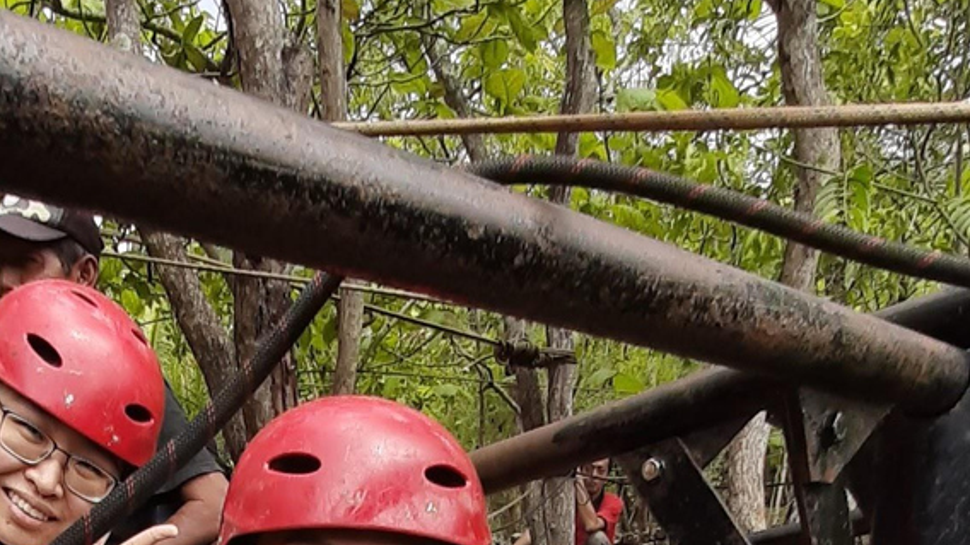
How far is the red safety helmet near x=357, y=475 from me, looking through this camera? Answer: 106.9 centimeters
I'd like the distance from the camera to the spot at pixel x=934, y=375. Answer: 104.8 centimeters
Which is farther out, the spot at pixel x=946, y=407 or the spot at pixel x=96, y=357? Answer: the spot at pixel x=96, y=357
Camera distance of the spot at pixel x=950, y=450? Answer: 108.4 centimeters
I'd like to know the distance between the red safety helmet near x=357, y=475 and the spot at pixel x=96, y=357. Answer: 29.9 centimeters
